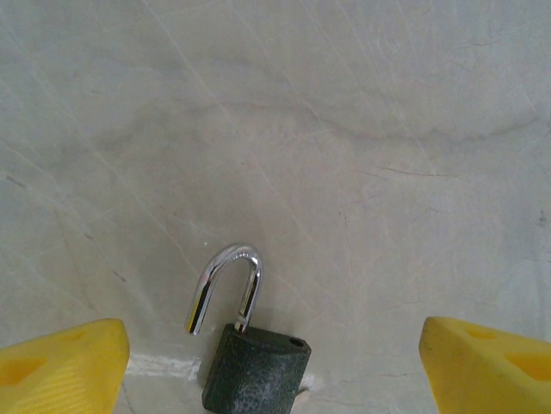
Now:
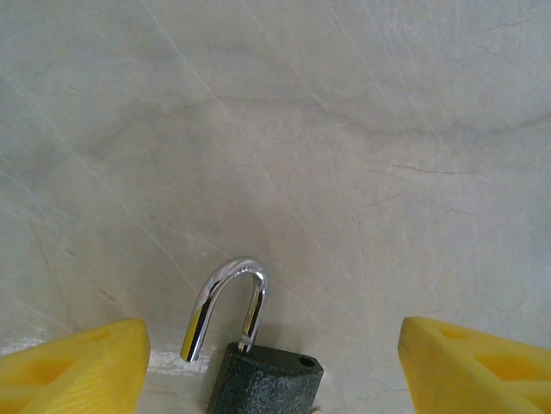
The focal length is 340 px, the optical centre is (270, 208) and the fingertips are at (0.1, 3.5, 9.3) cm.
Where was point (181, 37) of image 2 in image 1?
[190, 51]
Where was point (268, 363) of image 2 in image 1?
[261, 341]
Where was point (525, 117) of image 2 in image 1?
[496, 127]
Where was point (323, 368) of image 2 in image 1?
[311, 348]
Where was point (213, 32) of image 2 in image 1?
[218, 46]
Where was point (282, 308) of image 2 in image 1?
[274, 294]
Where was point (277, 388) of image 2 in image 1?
[269, 363]
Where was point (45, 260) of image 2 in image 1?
[66, 243]
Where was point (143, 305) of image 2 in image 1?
[150, 286]
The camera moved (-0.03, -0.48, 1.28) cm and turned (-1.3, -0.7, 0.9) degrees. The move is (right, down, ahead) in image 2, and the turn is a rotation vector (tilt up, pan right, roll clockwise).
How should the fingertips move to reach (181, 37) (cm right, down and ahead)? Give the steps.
Same point in image 1: (190, 51)
Lens distortion: small
With the camera's turn undone = (190, 51) rotated by (1.3, 0.7, -0.9) degrees = (191, 43)
Disparity in x = 191 - 181 = 10 px
Pixels from centre = 191 - 270 = -79 px
Depth = (focal length × move right - pixels from centre × move ahead) / disparity = (340 × (-0.03) - (-79) × 1.28) / 10 = (-10.2 - (-101.12)) / 10 = 90.92 / 10 = 9.1 cm
Right of the camera = (x - centre x) × depth / focal length = (181 - 270) × 9.1 / 340 = -2.4 cm
Down from the camera = (y - centre y) × depth / focal length = (37 - 208) × 9.1 / 340 = -4.6 cm
Offset = (right, down, depth) - fingertips = (-2.4, -4.6, 9.1) - (0.1, 3.5, 9.3) = (-2.5, -8.1, -0.2) cm
Between the fingers? no
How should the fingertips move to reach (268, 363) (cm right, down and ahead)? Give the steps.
Same point in image 1: (261, 341)
Lens distortion: small
With the camera's turn undone = (261, 341) rotated by (1.3, 0.7, -0.9) degrees = (267, 332)
Disparity in y = 332 - 363 = -31 px
Pixels from centre = 332 - 208 = 124 px
Depth = (focal length × move down - pixels from centre × move ahead) / disparity = (340 × (-0.48) - 124 × 1.28) / (-31) = (-163.2 - 158.72) / (-31) = -321.92 / (-31) = 10.4 cm
Right of the camera = (x - centre x) × depth / focal length = (268 - 270) × 10.4 / 340 = -0.1 cm
Down from the camera = (y - centre y) × depth / focal length = (363 - 208) × 10.4 / 340 = 4.7 cm
Offset = (right, down, depth) - fingertips = (-0.1, 4.7, 10.4) - (0.1, 3.5, 9.3) = (-0.2, 1.2, 1.1) cm
Between the fingers? maybe
